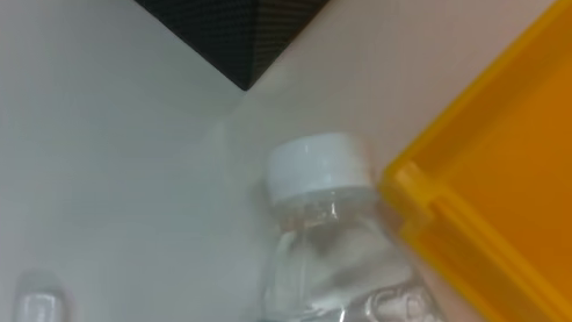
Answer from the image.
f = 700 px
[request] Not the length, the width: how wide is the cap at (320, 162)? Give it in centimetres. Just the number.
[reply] 1.5
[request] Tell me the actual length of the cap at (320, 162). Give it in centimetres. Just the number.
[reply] 3.0
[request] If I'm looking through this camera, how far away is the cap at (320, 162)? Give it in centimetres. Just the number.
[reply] 20.0
